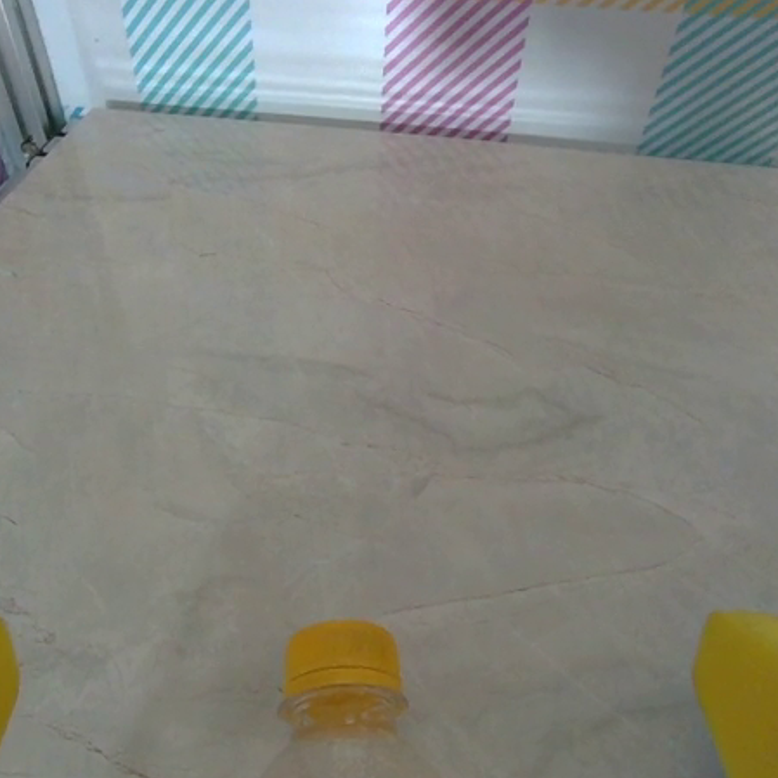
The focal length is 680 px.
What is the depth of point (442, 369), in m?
0.297
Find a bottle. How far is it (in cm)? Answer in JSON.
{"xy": [345, 759], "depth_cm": 19.0}
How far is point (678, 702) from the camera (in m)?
0.201
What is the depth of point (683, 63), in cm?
41.4
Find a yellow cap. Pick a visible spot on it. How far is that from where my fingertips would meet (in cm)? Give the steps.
Where the fingertips would meet: at (354, 651), depth ≈ 9.3 cm
Yellow cap: at (337, 652), depth ≈ 16.7 cm
Forward = object depth - fingertip depth = 16.7 - 9.3 = 7.4 cm
Right of the fingertips ≈ -0.4 cm
Down from the fingertips ≈ 2.8 cm
Distance = √(forward² + right² + down²) = √(7.4² + (-0.4)² + 2.8²) = 7.9 cm
